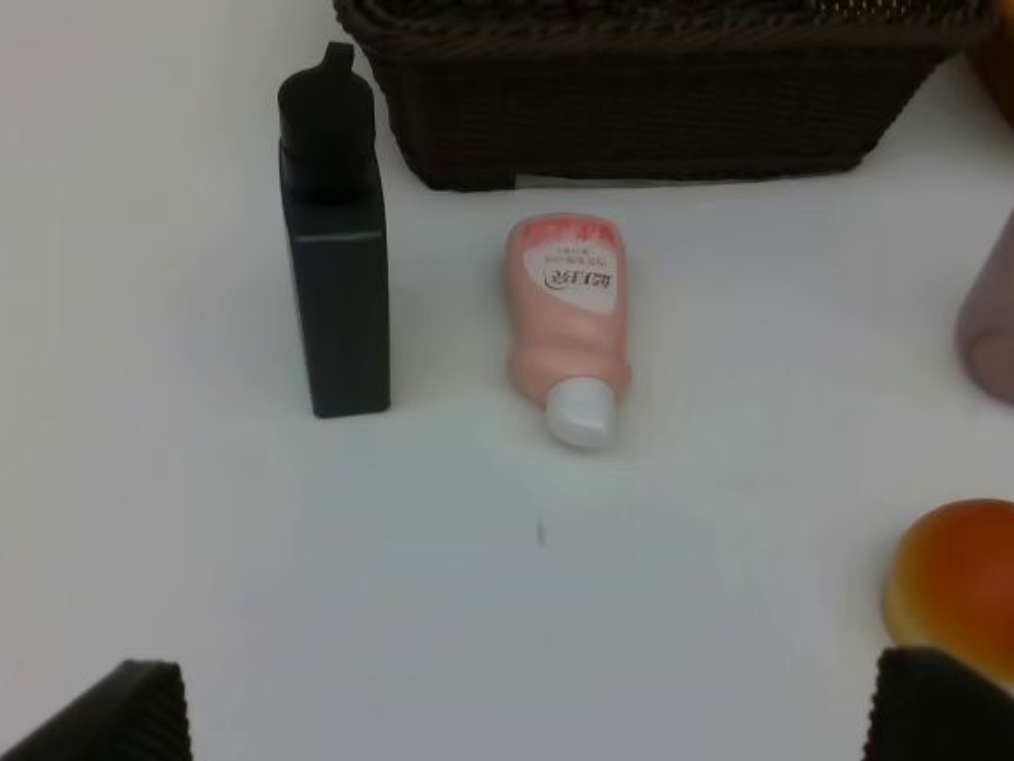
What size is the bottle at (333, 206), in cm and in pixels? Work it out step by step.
Real size ≈ 14.0 cm
Opposite edges: (318, 65), (355, 413)
Size in pixels = √((355 − 318)² + (413 − 65)²) = 350 px
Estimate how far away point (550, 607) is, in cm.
40.4
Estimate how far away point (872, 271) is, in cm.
51.9
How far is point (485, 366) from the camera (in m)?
0.469
